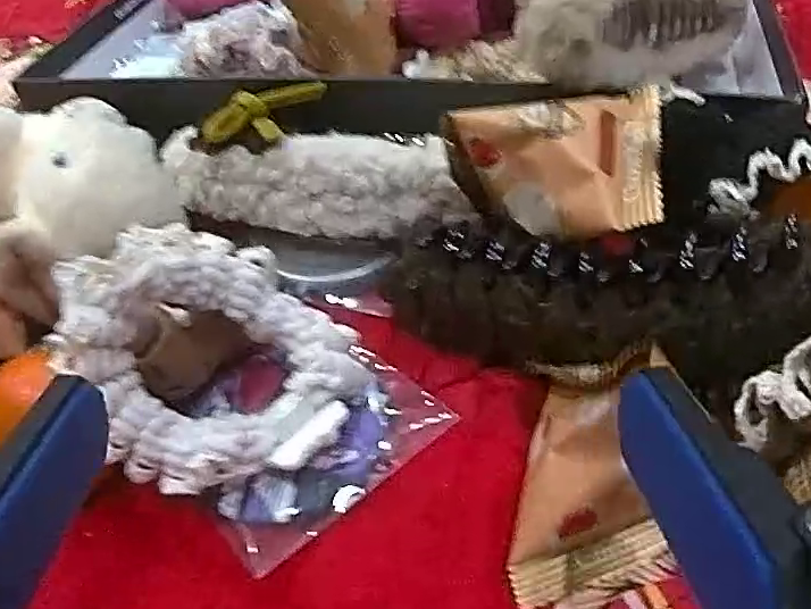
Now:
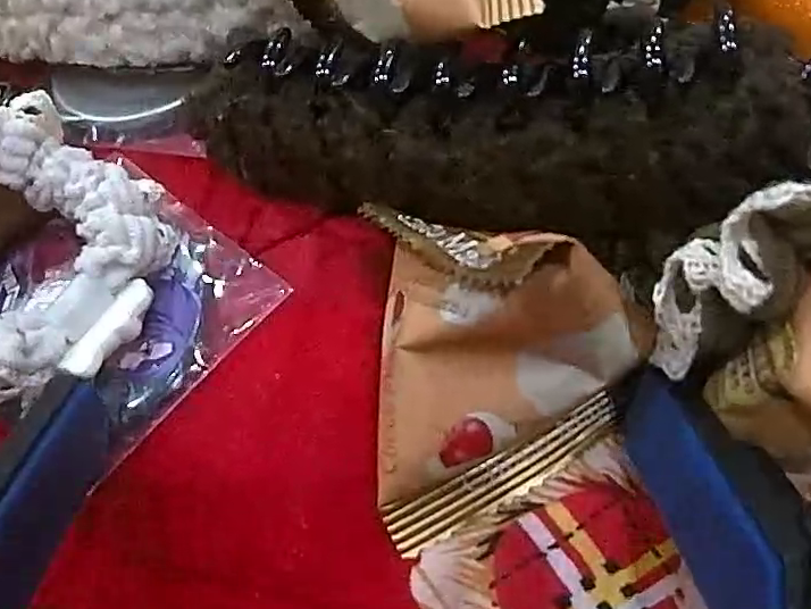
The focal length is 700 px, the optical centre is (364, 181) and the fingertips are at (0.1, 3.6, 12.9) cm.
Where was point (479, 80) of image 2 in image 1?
[614, 269]
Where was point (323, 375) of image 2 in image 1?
[478, 483]
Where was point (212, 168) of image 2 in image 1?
[393, 325]
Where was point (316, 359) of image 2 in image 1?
[474, 471]
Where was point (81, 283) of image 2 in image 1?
[291, 399]
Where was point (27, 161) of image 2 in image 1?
[252, 302]
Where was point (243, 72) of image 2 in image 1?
[432, 253]
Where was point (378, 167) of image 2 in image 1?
[533, 329]
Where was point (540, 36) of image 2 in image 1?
[657, 233]
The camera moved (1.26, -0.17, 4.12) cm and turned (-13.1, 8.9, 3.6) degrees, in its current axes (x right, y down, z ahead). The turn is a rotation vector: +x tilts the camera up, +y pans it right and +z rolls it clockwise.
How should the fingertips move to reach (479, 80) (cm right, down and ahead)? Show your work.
In image 1: (614, 269)
Lens distortion: too large to triangulate
Estimated depth ≈ 11.5 cm
Right of the camera = (x − centre x) × depth / focal length = (479 − 364) × 11.5 / 700 = 1.9 cm
Down from the camera = (y − centre y) × depth / focal length = (80 − 181) × 11.5 / 700 = -1.7 cm
From the fingertips = (right, down, depth) − fingertips = (1.9, -1.7, 11.5) − (0.1, 3.6, 12.9) = (1.8, -5.3, -1.4) cm
Is that point where the fingertips would close? no
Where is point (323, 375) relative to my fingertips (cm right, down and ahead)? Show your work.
In image 1: (478, 483)
Lens distortion: too large to triangulate
Estimated depth ≈ 12.0 cm
Right of the camera = (x − centre x) × depth / focal length = (323 − 364) × 12.0 / 700 = -0.7 cm
Down from the camera = (y − centre y) × depth / focal length = (375 − 181) × 12.0 / 700 = 3.3 cm
From the fingertips = (right, down, depth) − fingertips = (-0.7, 3.3, 12.0) − (0.1, 3.6, 12.9) = (-0.8, -0.3, -0.9) cm
Is that point where the fingertips would close? yes
